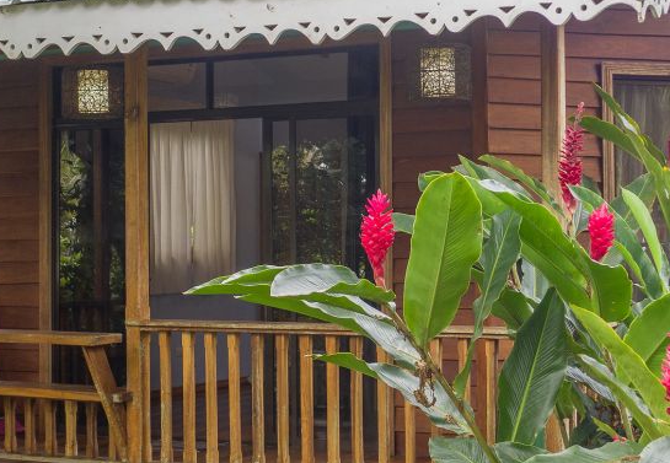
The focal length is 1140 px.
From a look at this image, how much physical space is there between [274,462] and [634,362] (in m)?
4.25

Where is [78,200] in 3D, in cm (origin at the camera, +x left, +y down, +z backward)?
(172, -21, -795)

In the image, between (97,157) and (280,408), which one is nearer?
(280,408)

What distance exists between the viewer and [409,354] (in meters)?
2.17

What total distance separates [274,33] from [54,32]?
1140mm

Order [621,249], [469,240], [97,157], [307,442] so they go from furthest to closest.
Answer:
[97,157], [307,442], [621,249], [469,240]

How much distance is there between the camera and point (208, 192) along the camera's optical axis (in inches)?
315

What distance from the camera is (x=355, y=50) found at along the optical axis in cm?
707

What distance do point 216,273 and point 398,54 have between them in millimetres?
2299

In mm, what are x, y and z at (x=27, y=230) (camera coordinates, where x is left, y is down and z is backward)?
(2098, -10, -8122)

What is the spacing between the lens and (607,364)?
7.37 feet

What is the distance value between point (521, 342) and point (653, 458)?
0.56 meters

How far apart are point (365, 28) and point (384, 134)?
2.09 feet

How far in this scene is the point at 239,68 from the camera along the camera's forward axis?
7641mm

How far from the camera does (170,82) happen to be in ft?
25.5

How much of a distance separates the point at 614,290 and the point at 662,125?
450 cm

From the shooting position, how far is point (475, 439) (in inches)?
89.0

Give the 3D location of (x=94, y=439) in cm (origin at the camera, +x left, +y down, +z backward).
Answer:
(119, 103, -585)

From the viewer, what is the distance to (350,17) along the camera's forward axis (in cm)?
461

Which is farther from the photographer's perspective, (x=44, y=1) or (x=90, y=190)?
(x=90, y=190)

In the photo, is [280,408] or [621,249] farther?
[280,408]

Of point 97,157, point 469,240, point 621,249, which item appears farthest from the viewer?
point 97,157

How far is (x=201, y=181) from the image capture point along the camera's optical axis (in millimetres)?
7956
